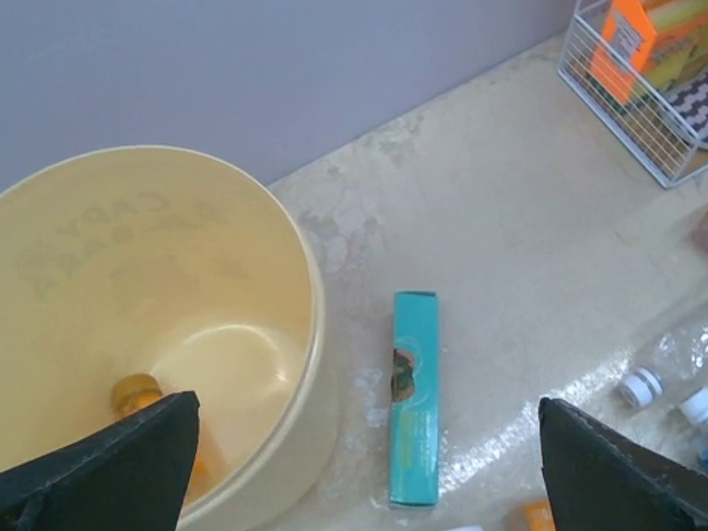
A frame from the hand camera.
> How much is the width of the teal box, in cm?
approx. 3.8 cm
> Please compute the straight-line distance between the pale yellow bin seen at <122, 262> and the teal box seen at <415, 438>. Report lengths in cm.
approx. 27.3 cm
> Measure the teal box for me, longest side. Report lengths in cm.
approx. 18.5 cm
> From the camera, how far is the pale yellow bin, in cm?
approx. 45.5 cm
